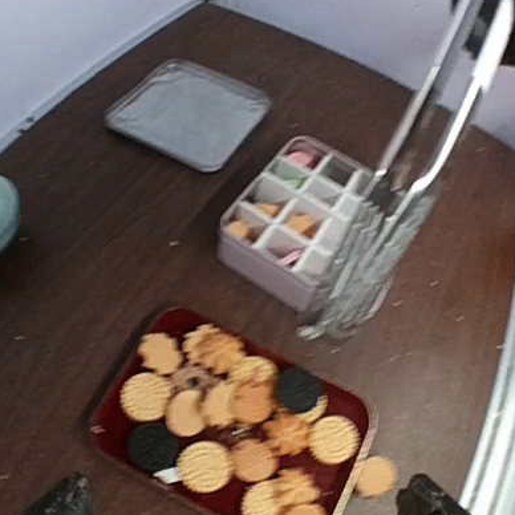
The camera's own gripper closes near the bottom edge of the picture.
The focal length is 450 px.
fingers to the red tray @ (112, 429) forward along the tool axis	23 centimeters
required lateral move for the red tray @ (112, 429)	Left
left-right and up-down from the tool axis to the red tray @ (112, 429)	12 centimeters to the left / 21 centimeters down
